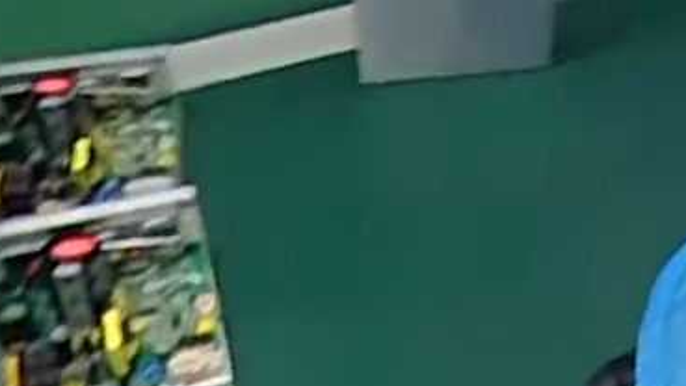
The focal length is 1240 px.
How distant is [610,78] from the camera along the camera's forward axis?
0.747 metres

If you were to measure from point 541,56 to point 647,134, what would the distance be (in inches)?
3.75

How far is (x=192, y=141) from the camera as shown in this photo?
0.774 meters

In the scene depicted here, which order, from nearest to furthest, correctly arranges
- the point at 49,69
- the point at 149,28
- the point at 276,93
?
the point at 49,69
the point at 276,93
the point at 149,28

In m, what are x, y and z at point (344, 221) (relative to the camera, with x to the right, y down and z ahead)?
(0.001, 0.019, 0.825)

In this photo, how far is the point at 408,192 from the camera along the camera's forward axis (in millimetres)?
810

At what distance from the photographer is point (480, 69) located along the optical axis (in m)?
0.737

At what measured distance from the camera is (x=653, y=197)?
0.813 metres

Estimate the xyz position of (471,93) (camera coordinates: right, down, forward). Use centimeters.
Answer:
(7.8, -6.0, 75.3)

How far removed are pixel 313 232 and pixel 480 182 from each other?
116 millimetres

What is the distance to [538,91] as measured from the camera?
75.4 centimetres

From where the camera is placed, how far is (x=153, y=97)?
2.332 ft

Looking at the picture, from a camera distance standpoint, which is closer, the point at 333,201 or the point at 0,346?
the point at 0,346

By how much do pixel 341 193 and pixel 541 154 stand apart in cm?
13.1

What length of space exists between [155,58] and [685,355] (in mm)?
395

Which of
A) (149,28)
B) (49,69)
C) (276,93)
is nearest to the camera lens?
(49,69)

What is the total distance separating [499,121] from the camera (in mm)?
772

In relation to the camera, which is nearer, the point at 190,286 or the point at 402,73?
the point at 190,286

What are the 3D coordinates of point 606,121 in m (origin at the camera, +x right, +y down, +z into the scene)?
(0.164, -0.045, 0.775)

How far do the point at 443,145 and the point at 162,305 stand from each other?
0.822 ft

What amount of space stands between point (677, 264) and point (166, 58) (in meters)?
0.373

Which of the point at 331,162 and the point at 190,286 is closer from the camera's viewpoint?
the point at 190,286

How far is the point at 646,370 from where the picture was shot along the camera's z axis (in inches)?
16.74
